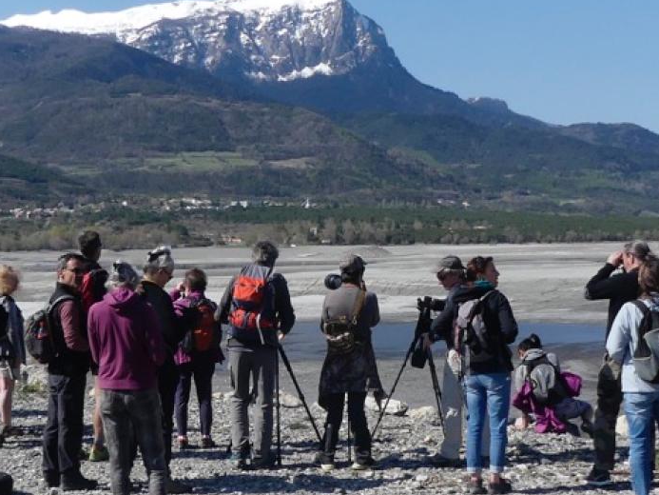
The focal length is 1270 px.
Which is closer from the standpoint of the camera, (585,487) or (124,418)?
(124,418)

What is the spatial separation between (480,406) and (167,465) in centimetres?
210

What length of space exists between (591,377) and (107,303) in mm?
13204

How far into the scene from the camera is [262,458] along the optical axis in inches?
366

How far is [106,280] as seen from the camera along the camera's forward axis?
320 inches

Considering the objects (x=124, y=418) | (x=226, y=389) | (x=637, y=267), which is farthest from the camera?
(x=226, y=389)

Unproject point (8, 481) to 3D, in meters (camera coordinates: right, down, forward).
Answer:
(-2.11, 1.53, 8.31)

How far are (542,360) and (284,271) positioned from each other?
4443 cm

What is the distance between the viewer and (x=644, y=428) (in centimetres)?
743

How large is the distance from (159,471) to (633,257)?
3.46 m

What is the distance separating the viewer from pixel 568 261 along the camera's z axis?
199 ft

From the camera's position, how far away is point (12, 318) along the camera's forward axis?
420 inches

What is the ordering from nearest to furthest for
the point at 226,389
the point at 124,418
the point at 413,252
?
the point at 124,418, the point at 226,389, the point at 413,252

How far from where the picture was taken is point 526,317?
31616mm

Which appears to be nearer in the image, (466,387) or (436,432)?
(466,387)

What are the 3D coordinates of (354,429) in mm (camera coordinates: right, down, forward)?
(180, 1334, 9340)

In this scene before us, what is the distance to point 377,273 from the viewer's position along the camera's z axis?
5229 cm

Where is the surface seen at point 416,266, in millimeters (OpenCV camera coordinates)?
(3972, 846, 58136)

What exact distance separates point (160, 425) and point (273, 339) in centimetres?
210

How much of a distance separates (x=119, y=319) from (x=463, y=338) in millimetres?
2306

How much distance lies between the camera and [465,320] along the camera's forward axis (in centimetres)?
806

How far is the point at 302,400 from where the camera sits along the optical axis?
10368mm

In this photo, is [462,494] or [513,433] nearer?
[462,494]
